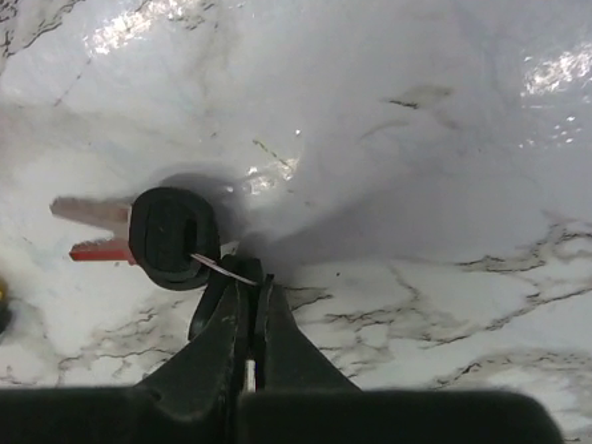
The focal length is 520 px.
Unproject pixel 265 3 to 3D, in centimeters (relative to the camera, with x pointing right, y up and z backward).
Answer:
(-0.7, 5.1, -12.1)

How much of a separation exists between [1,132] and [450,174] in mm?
136

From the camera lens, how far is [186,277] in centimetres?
15.1

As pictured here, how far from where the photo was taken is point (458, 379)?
16.9 cm

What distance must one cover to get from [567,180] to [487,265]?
0.031m

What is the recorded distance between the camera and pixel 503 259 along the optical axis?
0.463 ft

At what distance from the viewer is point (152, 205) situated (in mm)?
151

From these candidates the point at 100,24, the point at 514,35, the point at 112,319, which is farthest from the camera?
the point at 112,319

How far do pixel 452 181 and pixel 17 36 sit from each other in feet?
0.407

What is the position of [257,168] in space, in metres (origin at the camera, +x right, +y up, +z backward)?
(-0.011, 0.015, -0.145)

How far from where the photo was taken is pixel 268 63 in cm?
12.8

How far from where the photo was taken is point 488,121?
123 mm

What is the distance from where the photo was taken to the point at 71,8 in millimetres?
133

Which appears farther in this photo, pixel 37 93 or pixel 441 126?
pixel 37 93

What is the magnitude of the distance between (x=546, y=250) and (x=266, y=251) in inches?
3.05

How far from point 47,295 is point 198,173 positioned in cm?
9.5

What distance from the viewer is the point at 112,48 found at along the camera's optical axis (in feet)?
0.448

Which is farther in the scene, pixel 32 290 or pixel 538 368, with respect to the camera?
pixel 32 290

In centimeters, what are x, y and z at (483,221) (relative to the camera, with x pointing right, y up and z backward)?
(4.9, 0.0, -13.7)

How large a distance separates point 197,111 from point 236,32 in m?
0.024

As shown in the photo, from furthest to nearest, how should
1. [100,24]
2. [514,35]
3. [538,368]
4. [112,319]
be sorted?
[112,319] → [538,368] → [100,24] → [514,35]

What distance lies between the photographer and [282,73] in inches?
5.08

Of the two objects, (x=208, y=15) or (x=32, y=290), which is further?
(x=32, y=290)
